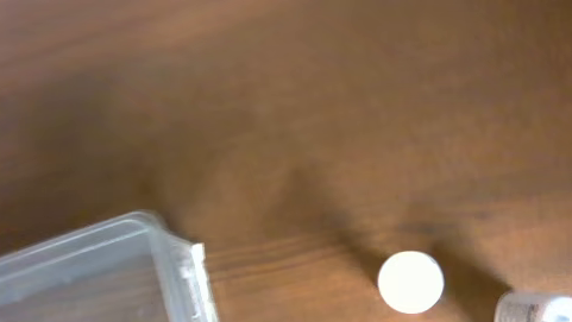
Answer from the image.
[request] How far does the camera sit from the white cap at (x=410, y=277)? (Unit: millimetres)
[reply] Approximately 218 mm.
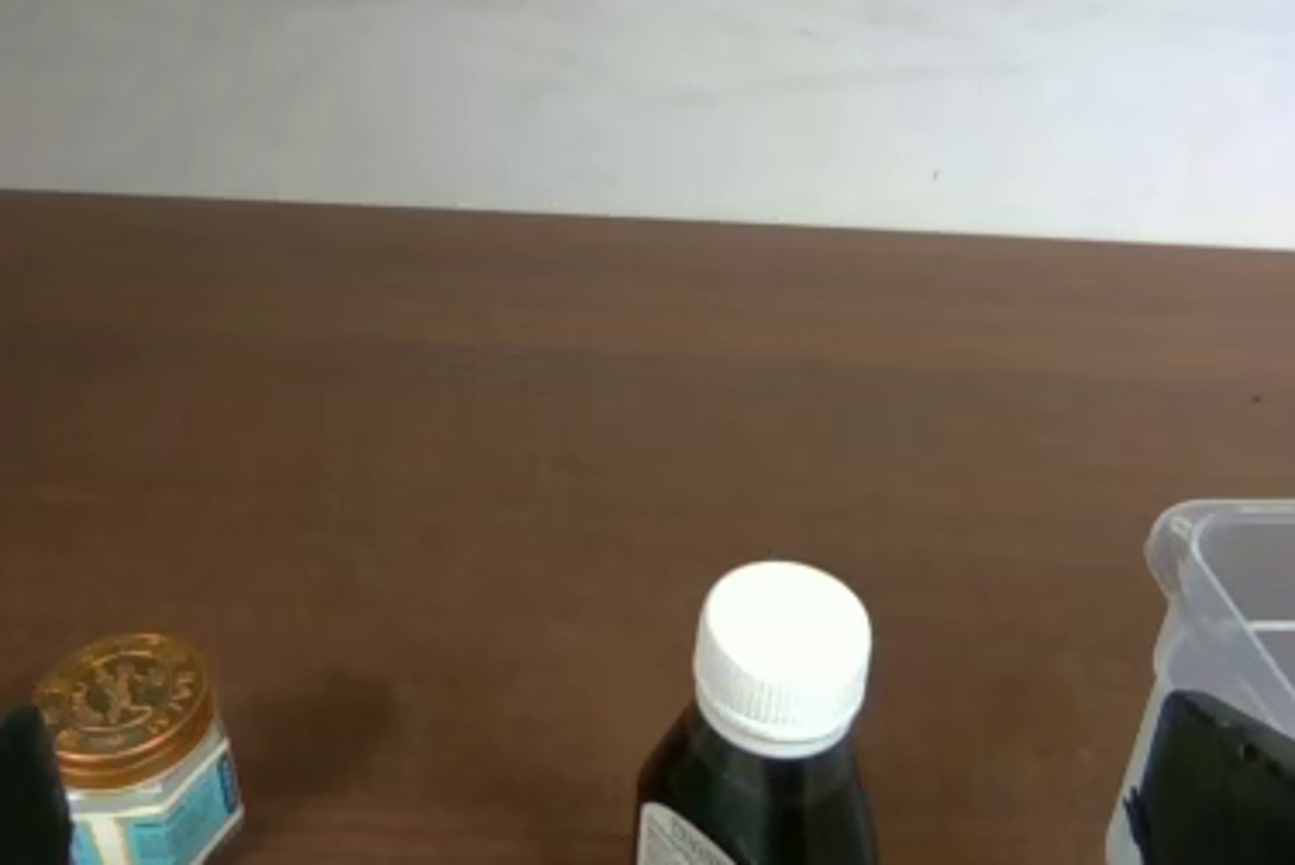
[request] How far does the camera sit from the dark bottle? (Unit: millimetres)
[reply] Approximately 201 mm.
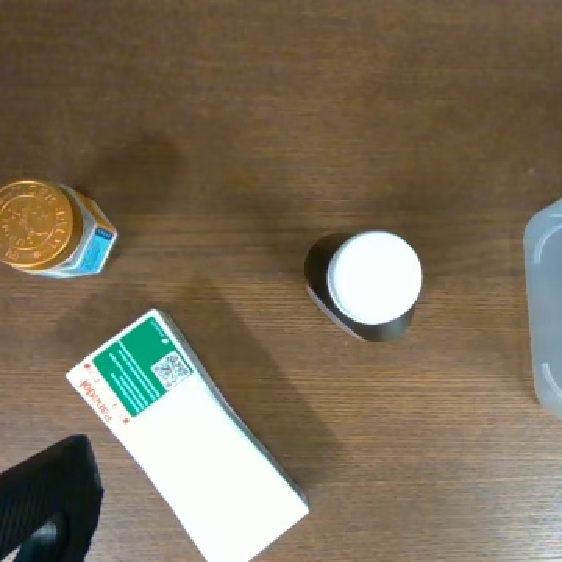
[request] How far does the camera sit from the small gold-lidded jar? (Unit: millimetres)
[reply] Approximately 214 mm.
